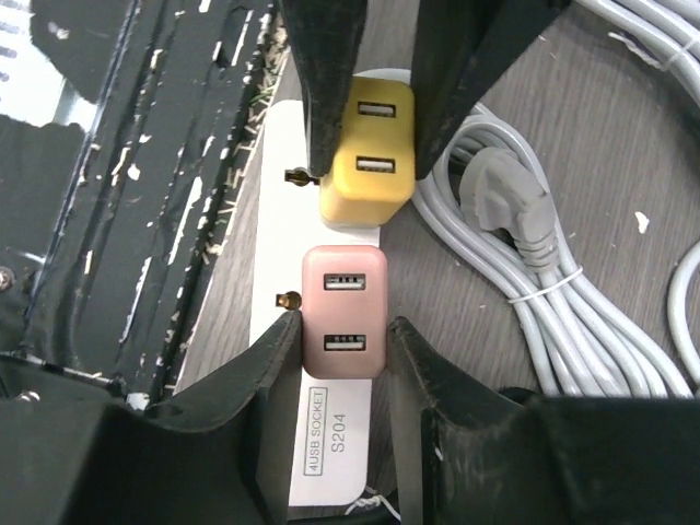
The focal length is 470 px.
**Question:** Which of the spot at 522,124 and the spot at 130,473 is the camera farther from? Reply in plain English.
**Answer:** In terms of distance to the camera, between the spot at 522,124 and the spot at 130,473 the larger belongs to the spot at 522,124.

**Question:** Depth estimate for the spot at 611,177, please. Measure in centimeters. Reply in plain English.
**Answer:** In this image, the depth of the spot at 611,177 is roughly 23.2 cm.

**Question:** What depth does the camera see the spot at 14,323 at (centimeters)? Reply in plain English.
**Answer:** The spot at 14,323 has a depth from the camera of 20.1 cm.

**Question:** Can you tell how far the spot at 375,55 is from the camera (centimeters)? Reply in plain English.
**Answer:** The distance between the lens and the spot at 375,55 is 22.7 cm.

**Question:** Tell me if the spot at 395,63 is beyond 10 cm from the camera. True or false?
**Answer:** true

